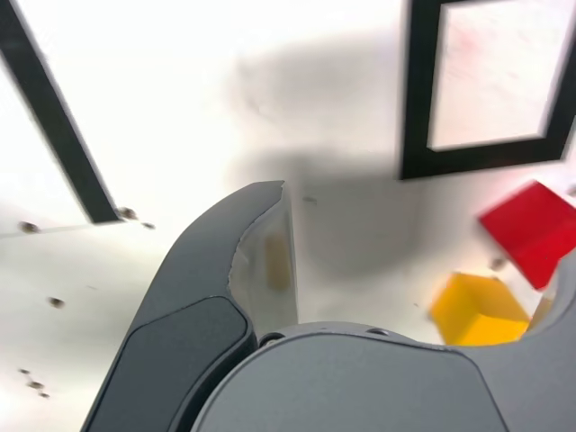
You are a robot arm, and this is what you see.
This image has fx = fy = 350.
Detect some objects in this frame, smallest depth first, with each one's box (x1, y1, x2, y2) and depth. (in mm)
- black strip: [0, 0, 120, 223], 162 mm
- black strip: [400, 0, 576, 179], 163 mm
- red cube: [479, 182, 576, 291], 191 mm
- yellow cube: [430, 274, 530, 346], 225 mm

